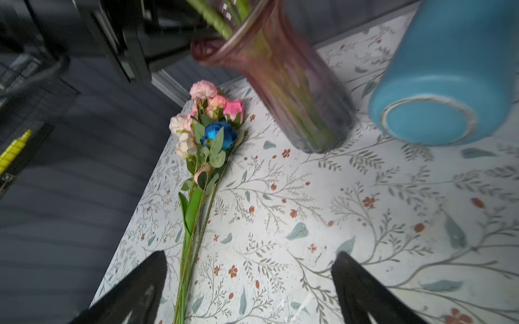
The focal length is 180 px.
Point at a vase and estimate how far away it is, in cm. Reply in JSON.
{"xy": [305, 97], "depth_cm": 20.1}
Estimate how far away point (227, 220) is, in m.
0.34
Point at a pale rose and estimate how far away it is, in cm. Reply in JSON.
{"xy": [202, 90], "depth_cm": 43.7}
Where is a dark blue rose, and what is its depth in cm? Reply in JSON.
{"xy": [211, 130], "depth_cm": 36.7}
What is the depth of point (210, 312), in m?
0.28
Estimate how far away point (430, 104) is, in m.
0.16
